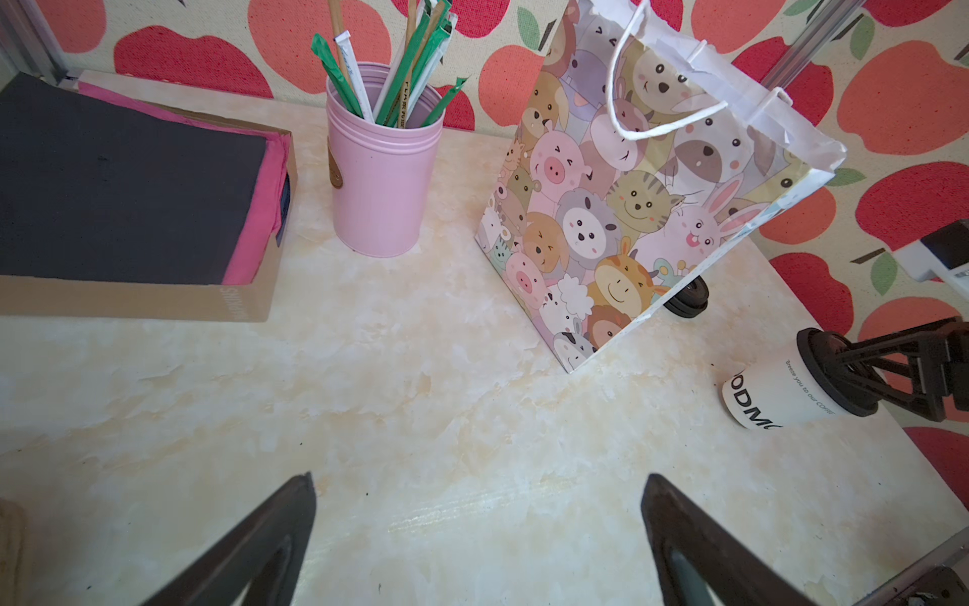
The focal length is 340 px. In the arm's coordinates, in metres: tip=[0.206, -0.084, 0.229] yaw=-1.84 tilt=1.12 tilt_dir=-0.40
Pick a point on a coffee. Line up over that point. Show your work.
Coffee: at (771, 390)
Spot straight below the gripper: (397, 541)
Error right in the image ≈ 0.392 m
Error up in the image ≈ 0.129 m
Image right, in the arm's axes = (cos(yaw), sin(yaw)) = (cos(-1.84), sin(-1.84)) = (-0.266, -0.964)
Image up, in the arm's axes = (-sin(yaw), cos(yaw)) = (0.964, -0.266)
Move = error right · image right + error up · image up = 0.392 · (-0.266, -0.964) + 0.129 · (0.964, -0.266) = (0.020, -0.412) m
New position = tip + move = (0.206, -0.084) + (0.020, -0.412) = (0.226, -0.496) m
Length of the move = √(0.020² + (-0.412)²) = 0.412 m
Lined up before the move (within 0.02 m)? 0.412 ≥ 0.02, so no
